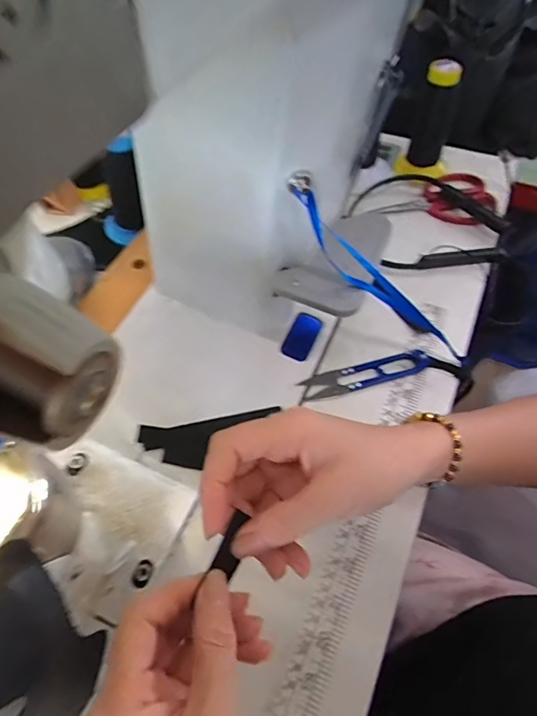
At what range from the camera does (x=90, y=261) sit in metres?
0.514

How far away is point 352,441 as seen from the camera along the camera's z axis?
9.76 inches

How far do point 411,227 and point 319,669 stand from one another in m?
0.455

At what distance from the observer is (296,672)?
1.002 ft

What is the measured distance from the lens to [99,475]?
0.359m

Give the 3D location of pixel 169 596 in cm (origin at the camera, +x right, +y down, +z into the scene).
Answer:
(-4.5, 10.8, 21.4)

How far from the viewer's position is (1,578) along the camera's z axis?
16.4cm

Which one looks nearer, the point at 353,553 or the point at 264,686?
the point at 264,686

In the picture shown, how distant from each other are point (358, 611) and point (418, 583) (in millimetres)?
205

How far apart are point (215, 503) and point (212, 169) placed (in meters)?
0.200

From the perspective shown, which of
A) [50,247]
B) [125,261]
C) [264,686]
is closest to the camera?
[264,686]

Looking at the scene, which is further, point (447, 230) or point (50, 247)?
point (447, 230)

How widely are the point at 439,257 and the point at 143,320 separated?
1.047 ft

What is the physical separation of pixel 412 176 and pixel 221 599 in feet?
1.861

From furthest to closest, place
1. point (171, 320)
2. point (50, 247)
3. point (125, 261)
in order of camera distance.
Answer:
point (125, 261) → point (171, 320) → point (50, 247)

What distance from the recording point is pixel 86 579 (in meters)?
0.275

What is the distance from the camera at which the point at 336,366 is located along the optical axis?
0.450 m

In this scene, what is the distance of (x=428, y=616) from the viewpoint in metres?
0.487

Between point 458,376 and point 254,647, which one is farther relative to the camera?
point 458,376

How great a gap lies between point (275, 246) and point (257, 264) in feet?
0.076

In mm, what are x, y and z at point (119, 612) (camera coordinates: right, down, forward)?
(-100, 170, 316)

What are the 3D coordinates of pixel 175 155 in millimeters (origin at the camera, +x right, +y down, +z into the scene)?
(-58, -127, 296)

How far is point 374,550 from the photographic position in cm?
34.2
